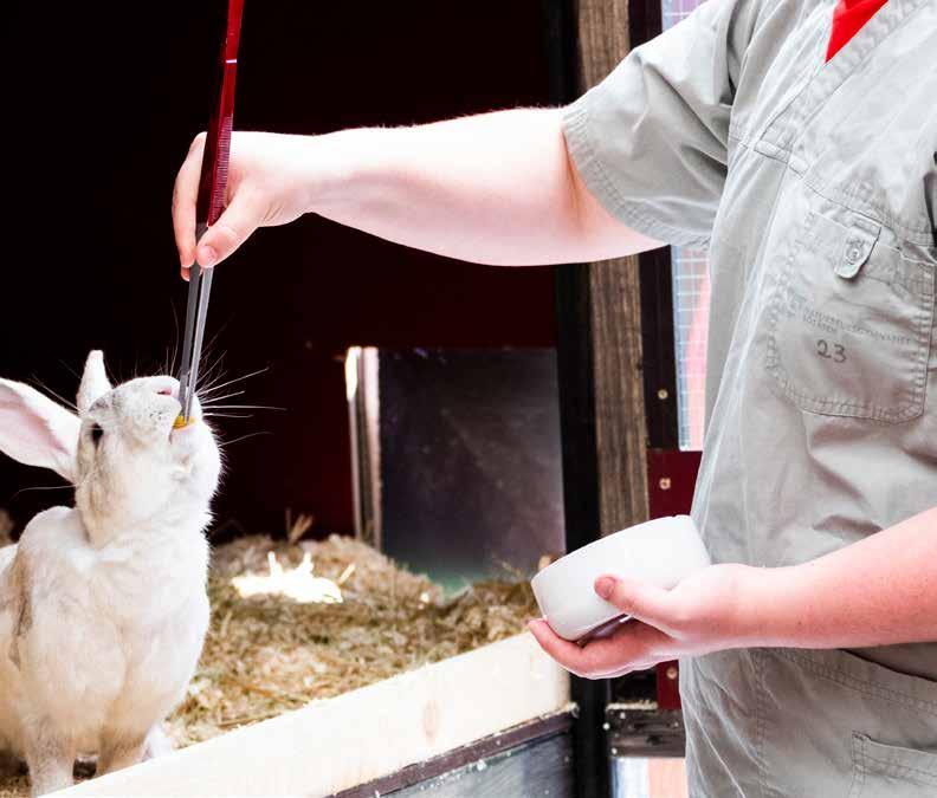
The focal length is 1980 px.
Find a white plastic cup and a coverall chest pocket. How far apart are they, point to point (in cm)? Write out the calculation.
White plastic cup: pixel (615, 558), depth ≈ 135.5 cm
Coverall chest pocket: pixel (852, 320), depth ≈ 128.9 cm
Difference across the image ≈ 21.9 cm
Depth difference = 135.5 - 128.9 = 6.6 cm
Straight-line distance = √(difference across the image² + depth difference²) = √(21.9² + 6.6²) = 22.9 cm
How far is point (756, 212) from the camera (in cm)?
139.9
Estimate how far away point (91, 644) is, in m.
1.704
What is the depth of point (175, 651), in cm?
174.5
